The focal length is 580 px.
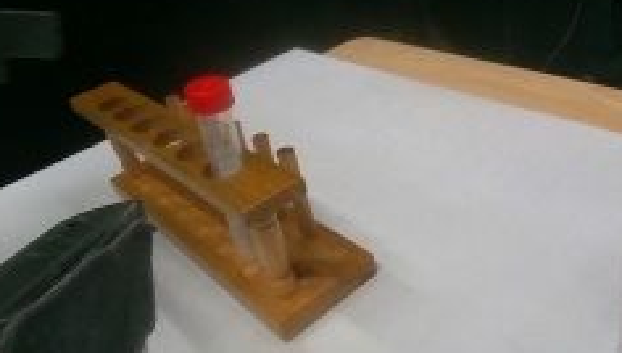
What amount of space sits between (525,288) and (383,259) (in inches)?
3.29

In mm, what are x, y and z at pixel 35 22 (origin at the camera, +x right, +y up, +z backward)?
(-144, 81, -318)

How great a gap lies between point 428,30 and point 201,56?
0.723 metres

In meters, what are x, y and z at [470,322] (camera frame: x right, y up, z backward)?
(0.080, -0.074, -0.280)

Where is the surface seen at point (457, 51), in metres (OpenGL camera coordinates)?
(0.427, 0.364, -1.643)

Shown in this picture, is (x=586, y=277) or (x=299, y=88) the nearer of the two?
(x=586, y=277)

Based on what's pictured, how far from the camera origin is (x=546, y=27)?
4.813 ft

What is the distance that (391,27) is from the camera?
5.330 ft

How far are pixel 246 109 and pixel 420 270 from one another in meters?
0.293

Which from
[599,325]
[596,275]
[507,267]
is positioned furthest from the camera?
[507,267]

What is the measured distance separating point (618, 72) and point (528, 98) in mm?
1308

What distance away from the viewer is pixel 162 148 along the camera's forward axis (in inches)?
12.95

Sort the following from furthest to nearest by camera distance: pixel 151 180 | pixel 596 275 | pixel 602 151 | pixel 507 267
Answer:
pixel 151 180 > pixel 602 151 > pixel 507 267 > pixel 596 275

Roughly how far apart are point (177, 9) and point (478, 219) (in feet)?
3.097

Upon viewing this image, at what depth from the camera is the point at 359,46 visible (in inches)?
27.33

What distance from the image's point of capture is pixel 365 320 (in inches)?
11.78

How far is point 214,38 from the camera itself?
4.033 feet

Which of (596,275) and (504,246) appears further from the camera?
(504,246)

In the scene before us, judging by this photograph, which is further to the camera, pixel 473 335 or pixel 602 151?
pixel 602 151

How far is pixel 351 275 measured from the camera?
0.314 metres

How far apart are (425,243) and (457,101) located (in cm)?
18.3

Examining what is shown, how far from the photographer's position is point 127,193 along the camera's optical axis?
444mm

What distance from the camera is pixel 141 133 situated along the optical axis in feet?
1.197
